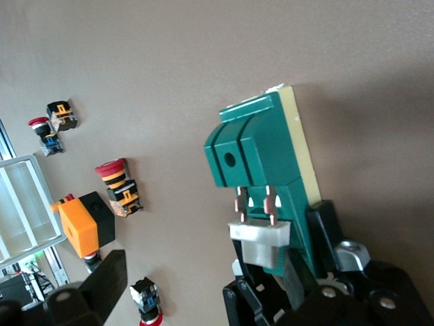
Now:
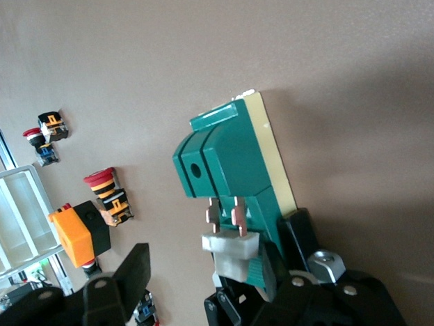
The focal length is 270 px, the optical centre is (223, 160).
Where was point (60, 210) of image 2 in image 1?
[62, 201]
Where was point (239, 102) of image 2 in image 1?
[274, 94]
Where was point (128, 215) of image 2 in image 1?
[137, 206]
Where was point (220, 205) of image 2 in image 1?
[248, 195]
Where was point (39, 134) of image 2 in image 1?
[45, 123]
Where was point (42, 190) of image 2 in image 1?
[42, 181]
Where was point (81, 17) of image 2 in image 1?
[100, 7]
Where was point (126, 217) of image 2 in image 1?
[136, 208]
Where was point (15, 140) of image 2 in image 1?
[16, 129]
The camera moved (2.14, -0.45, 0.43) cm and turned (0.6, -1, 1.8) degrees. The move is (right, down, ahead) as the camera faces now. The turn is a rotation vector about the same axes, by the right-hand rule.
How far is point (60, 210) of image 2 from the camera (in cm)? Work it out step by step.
Match in image 1: (62, 201)
Lens distortion: small
With the camera's turn undone = (62, 201) rotated by (-0.6, 1, -1.8) degrees = (69, 208)
Shift in x = 69 − 60 = 9 px, too small to triangulate
Depth by eye ≈ 62.8 cm
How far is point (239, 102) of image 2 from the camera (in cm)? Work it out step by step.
Match in image 1: (274, 94)
Lens distortion: small
With the camera's turn undone = (274, 94) rotated by (-0.6, 1, -1.8) degrees = (277, 95)
Shift in x = 277 − 239 = 38 px
Pixels from centre = 277 − 223 = 54 px
Depth = (focal length × move right − pixels from centre × move ahead) / shift = (270 × 2.14 − 54 × 0.43) / 38 = (577.8 − 23.22) / 38 = 554.58 / 38 = 14.6 cm
